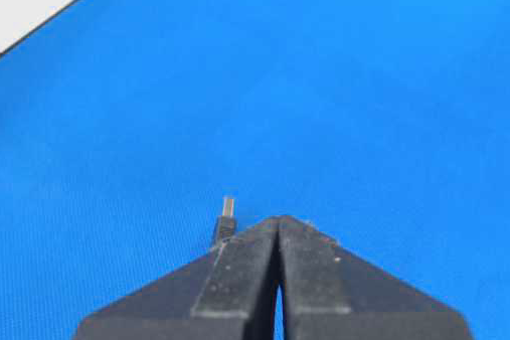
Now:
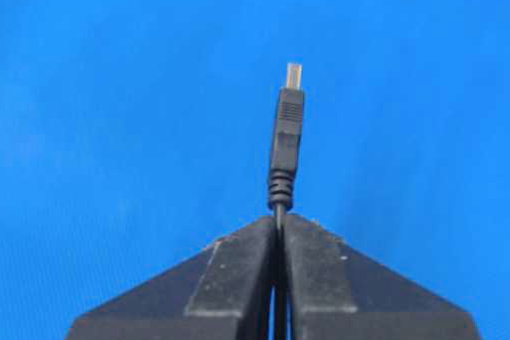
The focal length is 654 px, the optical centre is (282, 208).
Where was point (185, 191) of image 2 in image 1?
[185, 248]
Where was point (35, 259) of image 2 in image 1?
[49, 289]
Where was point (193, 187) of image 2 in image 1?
[192, 245]
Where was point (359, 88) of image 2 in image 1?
[339, 181]
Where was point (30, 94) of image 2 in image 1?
[59, 152]
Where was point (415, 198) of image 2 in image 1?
hidden
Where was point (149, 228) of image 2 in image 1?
[151, 275]
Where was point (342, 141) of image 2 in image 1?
[322, 222]
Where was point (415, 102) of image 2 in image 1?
[385, 197]
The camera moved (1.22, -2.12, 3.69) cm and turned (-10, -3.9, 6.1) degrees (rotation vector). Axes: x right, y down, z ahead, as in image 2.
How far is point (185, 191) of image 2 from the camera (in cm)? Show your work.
Match in image 1: (185, 248)
Lens distortion: small
Without the rotation = (185, 248) rotated by (10, 3.9, -6.1) degrees = (229, 142)
Disparity in y = 142 − 191 = -49 px
Pixels from centre = 142 − 208 = -66 px
Depth = (focal length × move down − pixels from centre × move ahead) / disparity = (654 × (-2.12) − (-66) × 3.69) / (-49) = (-1386.48 − (-243.54)) / (-49) = -1142.94 / (-49) = 23.3 cm
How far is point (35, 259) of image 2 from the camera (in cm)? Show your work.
Match in image 1: (49, 289)
Lens distortion: small
Without the rotation = (49, 289) rotated by (10, 3.9, -6.1) degrees = (104, 195)
Disparity in x = 104 − 35 = 69 px
Pixels from centre = 104 − 282 = -178 px
Depth = (focal length × move right − pixels from centre × move ahead) / disparity = (654 × 1.22 − (-178) × 3.69) / 69 = (797.88 − (-656.82)) / 69 = 1454.7 / 69 = 21.1 cm
